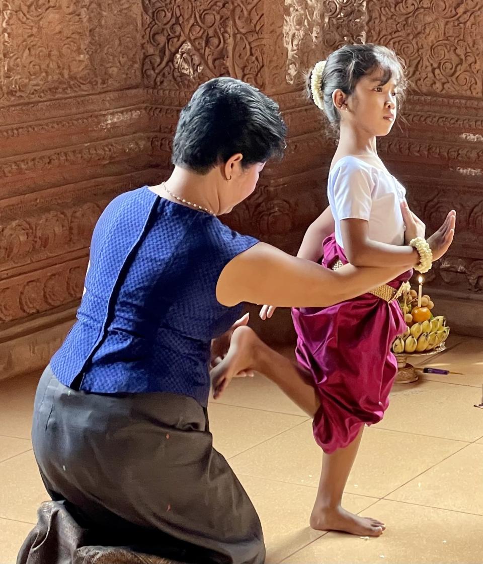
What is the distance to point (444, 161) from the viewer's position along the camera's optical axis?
5.76m

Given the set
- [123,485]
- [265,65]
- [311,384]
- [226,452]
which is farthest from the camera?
[265,65]

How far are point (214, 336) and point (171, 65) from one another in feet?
10.2

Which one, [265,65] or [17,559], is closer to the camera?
[17,559]

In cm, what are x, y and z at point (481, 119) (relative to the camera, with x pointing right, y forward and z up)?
(128, 561, 87)

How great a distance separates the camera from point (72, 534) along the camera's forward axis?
2.81 metres

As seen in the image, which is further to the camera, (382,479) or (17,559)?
(382,479)

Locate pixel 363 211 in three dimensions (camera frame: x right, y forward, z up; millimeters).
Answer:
(362, 3117, 210)

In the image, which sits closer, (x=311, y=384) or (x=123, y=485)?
(x=123, y=485)

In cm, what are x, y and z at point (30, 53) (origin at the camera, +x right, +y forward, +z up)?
(-103, 513, 112)

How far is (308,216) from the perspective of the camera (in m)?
5.80

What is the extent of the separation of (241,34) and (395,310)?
8.43 feet

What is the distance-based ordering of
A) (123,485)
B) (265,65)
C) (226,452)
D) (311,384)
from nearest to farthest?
(123,485), (311,384), (226,452), (265,65)

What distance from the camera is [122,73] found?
223 inches

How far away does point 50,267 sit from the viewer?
5.30 m

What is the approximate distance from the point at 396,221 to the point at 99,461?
1.15 meters

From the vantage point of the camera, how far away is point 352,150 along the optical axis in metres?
3.26

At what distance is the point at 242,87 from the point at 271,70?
2.75 meters

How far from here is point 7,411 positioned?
182 inches

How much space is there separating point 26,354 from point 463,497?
240 centimetres

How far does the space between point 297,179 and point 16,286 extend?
64.2 inches

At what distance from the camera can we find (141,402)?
2.77m

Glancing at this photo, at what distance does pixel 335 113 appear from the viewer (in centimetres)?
337
